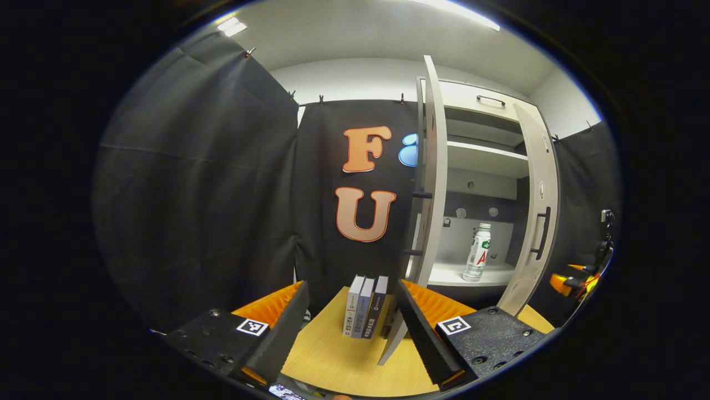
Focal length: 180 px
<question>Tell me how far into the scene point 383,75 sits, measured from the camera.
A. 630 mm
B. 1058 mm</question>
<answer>B</answer>
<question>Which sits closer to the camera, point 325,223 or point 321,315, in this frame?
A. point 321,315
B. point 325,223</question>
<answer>A</answer>
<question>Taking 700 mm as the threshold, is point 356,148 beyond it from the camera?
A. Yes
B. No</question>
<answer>A</answer>
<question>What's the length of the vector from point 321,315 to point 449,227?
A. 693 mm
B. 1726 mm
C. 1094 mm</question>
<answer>A</answer>
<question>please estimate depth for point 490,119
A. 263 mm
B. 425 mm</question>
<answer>B</answer>
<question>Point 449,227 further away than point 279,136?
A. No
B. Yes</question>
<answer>A</answer>
